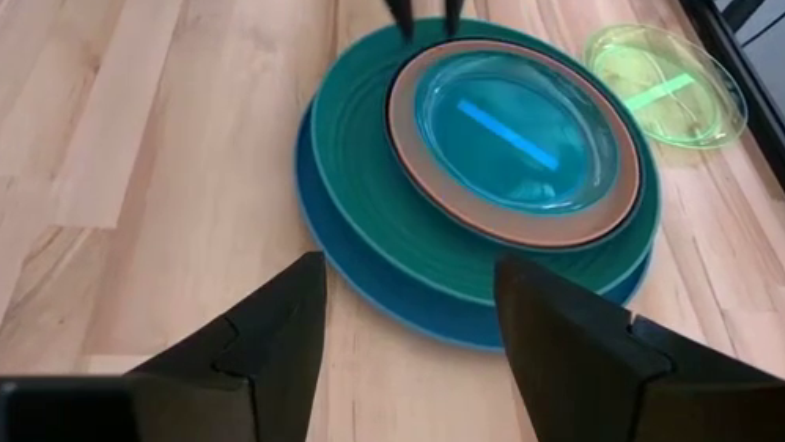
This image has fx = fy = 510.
- How far ahead along the tool axis is the tan plate at pixel [412, 148] from the TCP? Measure in mm.
- About 227 millimeters along the axis.
- left/right distance from the fingertips to the cyan plate at pixel [523, 132]
Measure in mm.
- 105 millimeters right to line up with the cyan plate at pixel [523, 132].
- Along the approach vector, what's the offset from the TCP to the cyan plate at pixel [523, 132]? Measure in mm.
- Roughly 275 millimeters.
